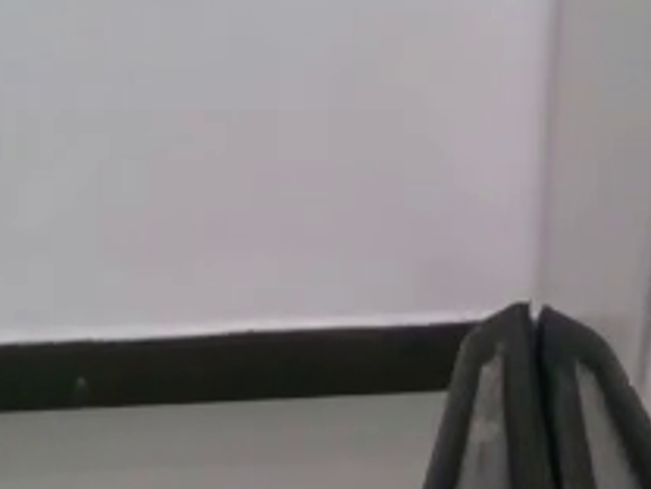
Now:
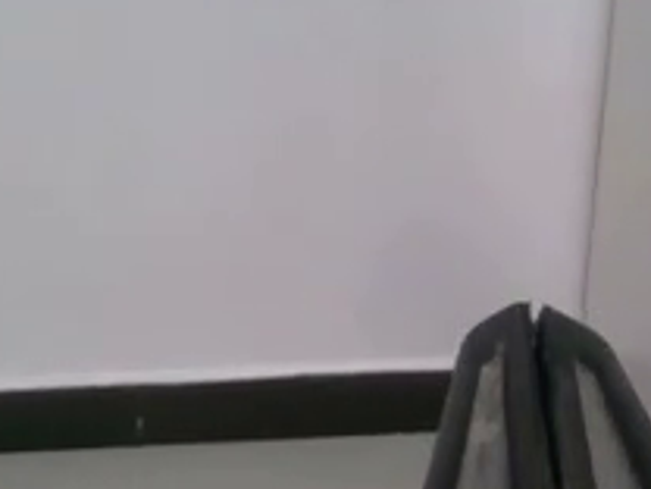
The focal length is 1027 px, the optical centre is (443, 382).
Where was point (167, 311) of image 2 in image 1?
[104, 263]
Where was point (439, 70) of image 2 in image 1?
out of view
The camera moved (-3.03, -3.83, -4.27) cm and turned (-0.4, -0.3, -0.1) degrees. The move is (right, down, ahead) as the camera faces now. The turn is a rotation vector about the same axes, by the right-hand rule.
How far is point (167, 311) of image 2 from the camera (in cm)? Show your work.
Same point in image 1: (104, 263)
Lens distortion: small
With the camera's turn undone = (104, 263) rotated by (0.4, 0.3, 0.1) degrees = (110, 255)
Parallax in x = 110 - 167 = -57 px
Pixels from centre = 110 - 443 = -333 px
Depth = (focal length * move right - pixels from centre * move ahead) / parallax = (1027 * (-3.03) - (-333) * (-4.27)) / (-57) = (-3111.81 - 1421.91) / (-57) = -4533.72 / (-57) = 79.5 cm
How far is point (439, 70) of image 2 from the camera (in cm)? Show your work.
Same point in image 1: out of view, so can't triangulate
Estimated depth ≈ 69.1 cm
